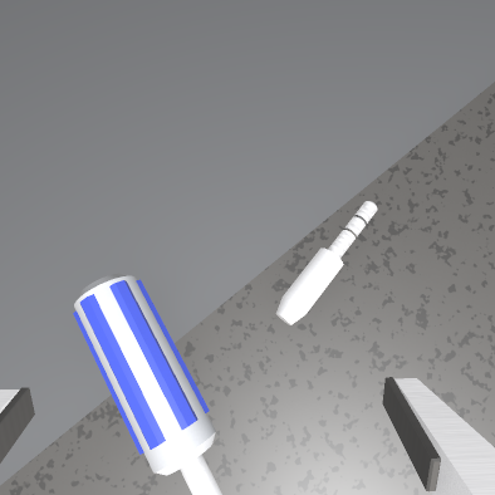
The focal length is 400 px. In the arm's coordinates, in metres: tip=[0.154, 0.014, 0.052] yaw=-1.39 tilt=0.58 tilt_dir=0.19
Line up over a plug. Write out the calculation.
Plug: pixel (322, 269)
Where the gripper would land: (220, 385)
Offset right in the image: about 0.040 m
Offset up in the image: about 0.043 m
Image right, in the arm's axes = (cos(yaw), sin(yaw)) = (cos(-1.39), sin(-1.39)) = (0.180, -0.984)
Image up, in the arm's axes = (-sin(yaw), cos(yaw)) = (0.984, 0.180)
Move = offset right * image right + offset up * image up = 0.040 * (0.180, -0.984) + 0.043 * (0.984, 0.180) = (0.050, -0.032) m
Target = tip + move = (0.154, 0.014) + (0.050, -0.032) = (0.204, -0.018) m
Length of the move = sqrt(0.050^2 + (-0.032)^2) = 0.059 m
Lined up before the move (within 0.02 m)? 0.059 >= 0.02, so no
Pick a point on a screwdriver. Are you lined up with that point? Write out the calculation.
Screwdriver: pixel (155, 392)
Where the gripper would land: (220, 385)
Offset right in the image: about -0.020 m
Offset up in the image: about 0.000 m
Image right, in the arm's axes = (cos(yaw), sin(yaw)) = (cos(-1.39), sin(-1.39)) = (0.180, -0.984)
Image up, in the arm's axes = (-sin(yaw), cos(yaw)) = (0.984, 0.180)
Move = offset right * image right + offset up * image up = -0.020 * (0.180, -0.984) + 0.000 * (0.984, 0.180) = (-0.004, 0.020) m
Target = tip + move = (0.154, 0.014) + (-0.004, 0.020) = (0.150, 0.034) m
Length of the move = sqrt((-0.004)^2 + 0.020^2) = 0.02040 m
Lined up (within 0.02 m)? 0.02040 >= 0.02, so no
